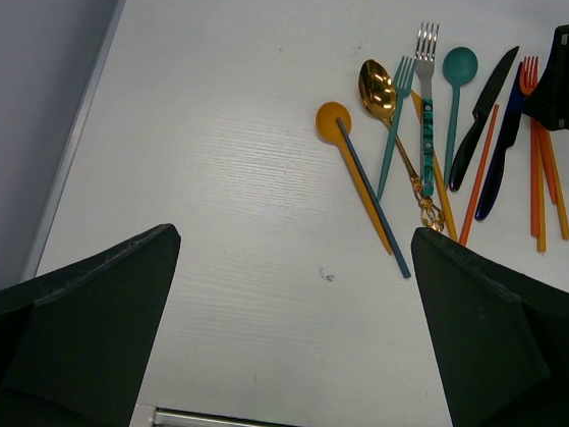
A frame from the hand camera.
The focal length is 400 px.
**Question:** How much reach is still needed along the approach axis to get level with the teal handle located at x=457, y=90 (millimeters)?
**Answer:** Close to 306mm.

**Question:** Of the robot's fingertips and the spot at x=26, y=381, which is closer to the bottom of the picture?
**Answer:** The spot at x=26, y=381 is closer to the bottom edge than the robot's fingertips.

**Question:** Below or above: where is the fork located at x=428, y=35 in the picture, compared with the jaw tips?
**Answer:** In the picture, the fork located at x=428, y=35 is above the jaw tips.

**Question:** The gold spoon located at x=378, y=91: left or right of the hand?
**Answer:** Right.

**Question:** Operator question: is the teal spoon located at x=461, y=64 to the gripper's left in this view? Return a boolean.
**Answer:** false

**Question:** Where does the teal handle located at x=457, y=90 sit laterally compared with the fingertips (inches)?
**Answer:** Something like 7.0in right.

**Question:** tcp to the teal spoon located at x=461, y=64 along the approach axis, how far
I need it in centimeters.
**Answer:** Something like 32.8cm.

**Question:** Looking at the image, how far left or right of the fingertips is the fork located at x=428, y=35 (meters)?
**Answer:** Around 0.150m right.

